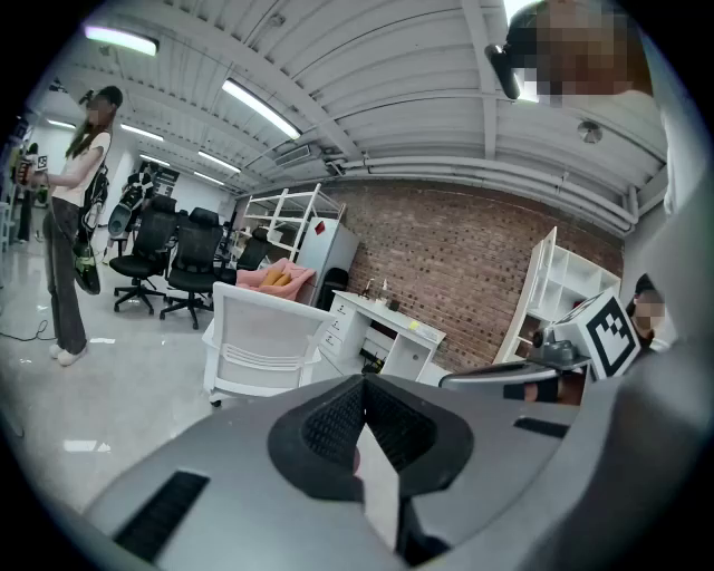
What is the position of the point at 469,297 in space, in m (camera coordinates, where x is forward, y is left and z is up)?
(1.585, -1.132, -0.114)

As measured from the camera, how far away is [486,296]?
4.881 ft

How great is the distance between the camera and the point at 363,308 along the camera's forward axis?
1.600m

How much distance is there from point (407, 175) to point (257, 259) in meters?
2.298

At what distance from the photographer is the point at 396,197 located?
2.175 metres

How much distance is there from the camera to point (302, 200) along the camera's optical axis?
250.8 cm

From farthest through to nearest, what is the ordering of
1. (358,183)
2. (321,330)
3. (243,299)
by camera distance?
1. (358,183)
2. (321,330)
3. (243,299)

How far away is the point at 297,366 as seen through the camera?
27.70 inches

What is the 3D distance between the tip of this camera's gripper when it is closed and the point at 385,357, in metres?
1.849

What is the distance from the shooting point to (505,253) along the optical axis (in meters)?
1.418

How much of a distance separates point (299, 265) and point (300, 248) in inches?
11.98

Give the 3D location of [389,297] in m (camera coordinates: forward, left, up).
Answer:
(2.057, -0.361, -0.135)

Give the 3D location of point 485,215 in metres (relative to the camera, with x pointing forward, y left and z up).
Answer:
(1.554, -1.401, 0.792)

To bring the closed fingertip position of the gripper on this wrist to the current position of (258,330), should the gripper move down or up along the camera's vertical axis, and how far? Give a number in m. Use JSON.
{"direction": "down", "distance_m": 0.113}

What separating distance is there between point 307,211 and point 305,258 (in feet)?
2.139

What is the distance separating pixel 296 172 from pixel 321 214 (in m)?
1.316

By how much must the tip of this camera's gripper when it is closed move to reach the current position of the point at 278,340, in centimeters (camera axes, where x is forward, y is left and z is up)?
(49.9, 33.2, -16.1)

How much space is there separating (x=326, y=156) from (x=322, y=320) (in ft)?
9.667

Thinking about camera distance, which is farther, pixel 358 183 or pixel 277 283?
pixel 358 183

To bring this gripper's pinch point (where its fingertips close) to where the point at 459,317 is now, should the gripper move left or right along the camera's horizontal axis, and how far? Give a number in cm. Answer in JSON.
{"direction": "right", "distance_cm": 102.6}

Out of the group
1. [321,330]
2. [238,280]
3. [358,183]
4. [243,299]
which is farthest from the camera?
[358,183]

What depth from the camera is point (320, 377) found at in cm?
144.0

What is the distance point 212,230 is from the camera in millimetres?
1460

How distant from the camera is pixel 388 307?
200.1 cm

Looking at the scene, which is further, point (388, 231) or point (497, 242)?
point (388, 231)

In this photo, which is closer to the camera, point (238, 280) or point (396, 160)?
point (238, 280)

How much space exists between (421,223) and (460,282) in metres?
0.859
